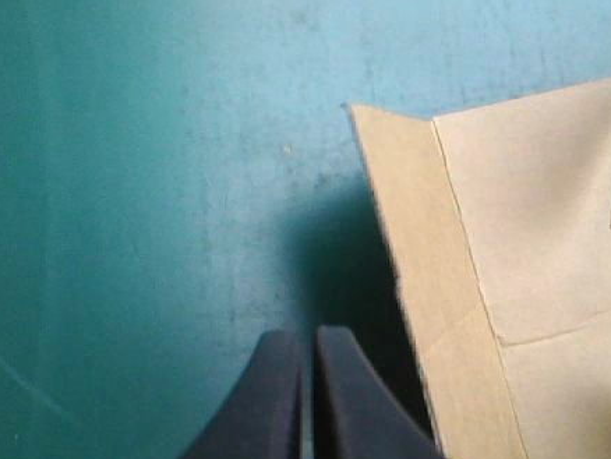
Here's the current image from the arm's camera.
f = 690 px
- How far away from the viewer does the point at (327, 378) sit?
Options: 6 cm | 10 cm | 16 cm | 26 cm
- 10 cm
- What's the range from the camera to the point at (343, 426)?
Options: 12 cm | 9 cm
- 9 cm
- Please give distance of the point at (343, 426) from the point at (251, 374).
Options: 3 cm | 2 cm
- 2 cm
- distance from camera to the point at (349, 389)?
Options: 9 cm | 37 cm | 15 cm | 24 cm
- 9 cm
